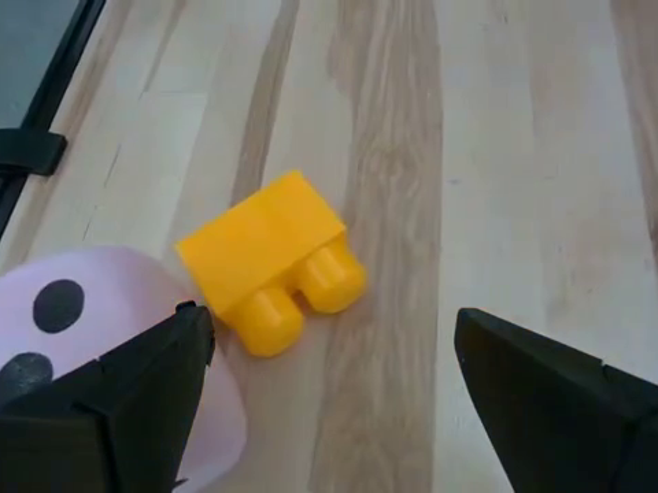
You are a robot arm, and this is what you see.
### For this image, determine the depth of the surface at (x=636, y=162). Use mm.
I'd say 219 mm.

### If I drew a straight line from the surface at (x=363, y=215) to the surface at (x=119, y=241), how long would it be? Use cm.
Straight line: 12.5 cm.

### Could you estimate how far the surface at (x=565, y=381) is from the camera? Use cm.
7.3 cm, roughly.

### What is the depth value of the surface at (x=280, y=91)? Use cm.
The surface at (x=280, y=91) sits about 25.5 cm away.

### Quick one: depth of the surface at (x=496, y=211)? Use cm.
The surface at (x=496, y=211) sits about 21.4 cm away.

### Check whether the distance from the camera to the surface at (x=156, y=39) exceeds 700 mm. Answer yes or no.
No.

